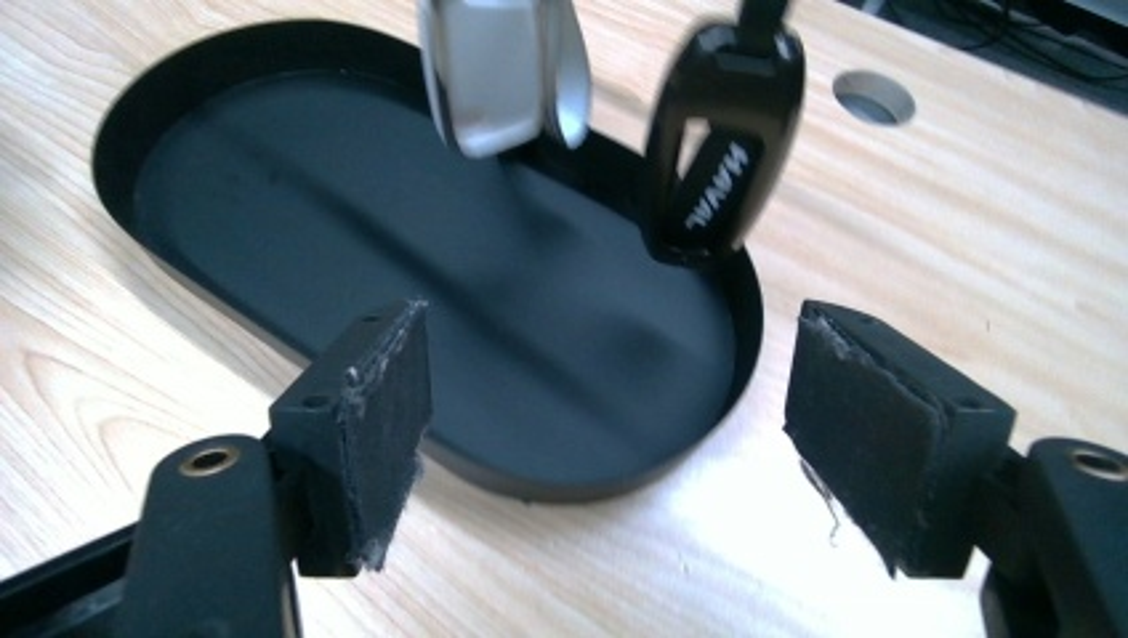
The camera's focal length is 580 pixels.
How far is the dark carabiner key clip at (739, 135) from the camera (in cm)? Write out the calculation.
Physical span: about 4.4 cm
Edges: (655, 111), (788, 149)
Apparent span = sqrt((788 - 655)^2 + (149 - 111)^2) = 138 px
Depth = focal length * physical span / apparent span = 580 * 4.4 / 138 = 18.5 cm
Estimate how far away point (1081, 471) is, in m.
0.061
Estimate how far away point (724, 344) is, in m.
0.243
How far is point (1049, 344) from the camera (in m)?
0.262
